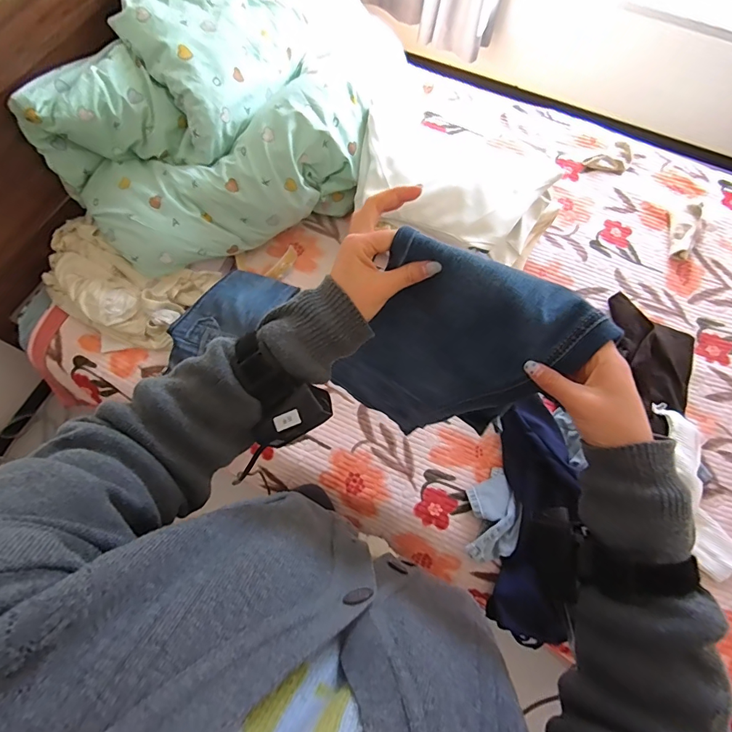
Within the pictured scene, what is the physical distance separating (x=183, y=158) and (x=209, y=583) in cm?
117.4

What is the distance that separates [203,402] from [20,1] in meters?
1.222

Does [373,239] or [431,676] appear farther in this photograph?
[373,239]

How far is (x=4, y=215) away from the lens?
1.061 m

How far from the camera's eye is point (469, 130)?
146.3cm

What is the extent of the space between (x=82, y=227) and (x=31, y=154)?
191mm

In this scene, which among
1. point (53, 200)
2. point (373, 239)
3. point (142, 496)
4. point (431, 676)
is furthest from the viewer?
point (53, 200)

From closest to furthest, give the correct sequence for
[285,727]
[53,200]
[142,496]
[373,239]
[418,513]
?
[285,727], [142,496], [373,239], [418,513], [53,200]

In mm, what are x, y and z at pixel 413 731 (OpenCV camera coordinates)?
(22, 168, 196)

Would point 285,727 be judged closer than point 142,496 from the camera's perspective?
Yes

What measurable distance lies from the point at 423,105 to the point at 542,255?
71.4 centimetres

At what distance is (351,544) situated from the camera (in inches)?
15.81

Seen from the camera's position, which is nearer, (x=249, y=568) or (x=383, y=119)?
(x=249, y=568)

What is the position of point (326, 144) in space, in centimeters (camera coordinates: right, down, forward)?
(-10.2, -57.0, 109.7)

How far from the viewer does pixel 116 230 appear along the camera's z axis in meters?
1.080

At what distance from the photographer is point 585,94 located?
1922 mm

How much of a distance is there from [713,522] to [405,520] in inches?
28.72

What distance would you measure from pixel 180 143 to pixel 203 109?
0.377 ft

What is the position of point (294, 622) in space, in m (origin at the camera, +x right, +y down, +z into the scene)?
(-0.041, 0.145, 0.241)

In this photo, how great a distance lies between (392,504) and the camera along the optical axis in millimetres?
1015

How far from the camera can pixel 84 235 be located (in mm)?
1160

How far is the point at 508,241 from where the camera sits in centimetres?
109.3

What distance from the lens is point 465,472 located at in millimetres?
1049
